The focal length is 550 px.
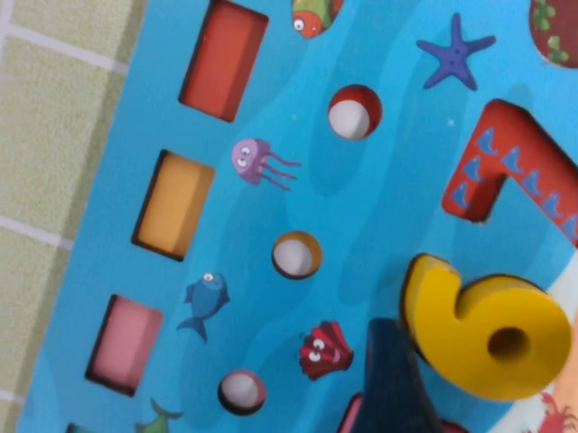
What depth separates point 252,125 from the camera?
0.477ft

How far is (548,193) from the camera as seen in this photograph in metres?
0.141

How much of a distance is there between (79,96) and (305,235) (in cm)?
7.5

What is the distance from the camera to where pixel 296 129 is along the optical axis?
0.144 m

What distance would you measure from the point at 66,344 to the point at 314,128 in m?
0.095

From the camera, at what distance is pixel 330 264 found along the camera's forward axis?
0.148 metres

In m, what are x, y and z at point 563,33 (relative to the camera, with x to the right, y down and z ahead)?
(0.066, -0.046, 0.134)

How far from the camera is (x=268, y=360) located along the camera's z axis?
0.155m

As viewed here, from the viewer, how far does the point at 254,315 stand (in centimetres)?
15.3

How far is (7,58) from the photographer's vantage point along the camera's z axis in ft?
0.517

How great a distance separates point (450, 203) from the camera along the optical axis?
0.472 ft

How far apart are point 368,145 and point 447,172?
0.021 metres

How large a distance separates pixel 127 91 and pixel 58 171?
0.034 meters

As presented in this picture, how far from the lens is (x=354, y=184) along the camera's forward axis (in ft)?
0.474

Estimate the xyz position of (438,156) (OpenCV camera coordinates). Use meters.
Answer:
(0.038, -0.017, 0.142)

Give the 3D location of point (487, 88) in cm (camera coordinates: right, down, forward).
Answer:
(4.9, -3.3, 13.8)

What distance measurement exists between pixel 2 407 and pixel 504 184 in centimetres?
16.3
